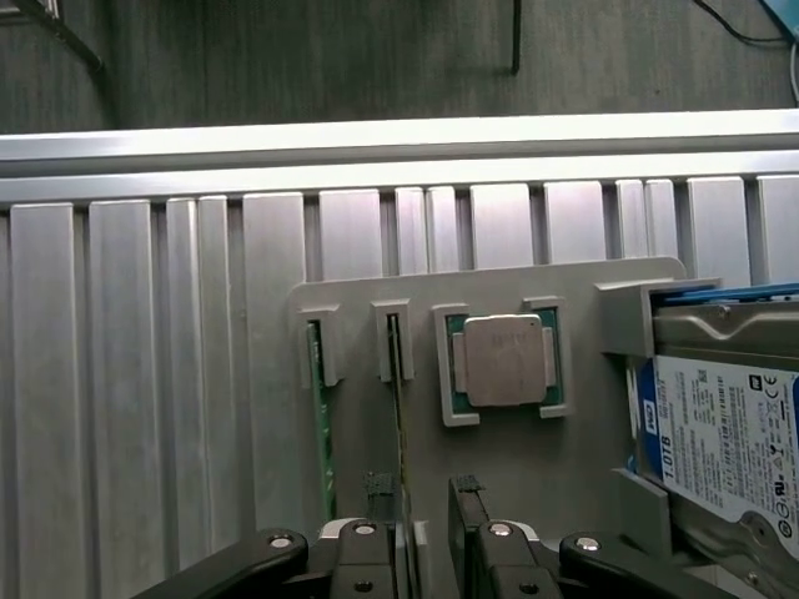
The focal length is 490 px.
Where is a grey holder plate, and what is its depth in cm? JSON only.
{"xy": [587, 413], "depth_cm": 25.2}
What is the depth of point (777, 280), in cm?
26.5
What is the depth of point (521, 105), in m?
1.14
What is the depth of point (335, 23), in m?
1.12
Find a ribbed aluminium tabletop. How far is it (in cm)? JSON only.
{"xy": [126, 376], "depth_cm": 25.0}
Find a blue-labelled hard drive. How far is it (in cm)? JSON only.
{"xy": [724, 426], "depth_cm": 17.7}
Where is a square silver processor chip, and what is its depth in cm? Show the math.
Location: (502, 360)
Edge pixels: (501, 316), (508, 404)
Span in pixels = sqrt((508 - 501)**2 + (404 - 316)**2) = 88 px
Real span ~ 4.3 cm
Distance = focal length * real span / span in pixels = 490 * 4.3 / 88 = 23.9 cm
